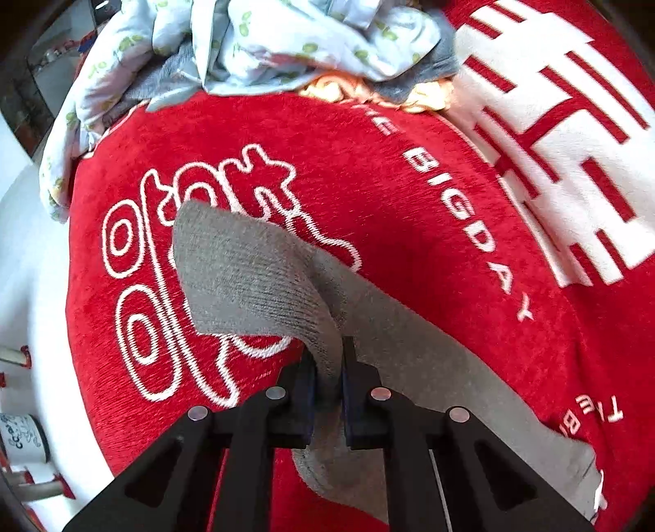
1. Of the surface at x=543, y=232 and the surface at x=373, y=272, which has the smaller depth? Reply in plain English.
Checking the surface at x=543, y=232 against the surface at x=373, y=272, the one with less depth is the surface at x=373, y=272.
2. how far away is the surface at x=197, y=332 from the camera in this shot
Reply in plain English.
Looking through the camera, the surface at x=197, y=332 is about 0.110 meters away.
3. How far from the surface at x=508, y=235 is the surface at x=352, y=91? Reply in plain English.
As the crow flies, the surface at x=352, y=91 to the surface at x=508, y=235 is 0.181 meters.
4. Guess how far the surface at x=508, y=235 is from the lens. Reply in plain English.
The surface at x=508, y=235 is at a depth of 0.159 meters.
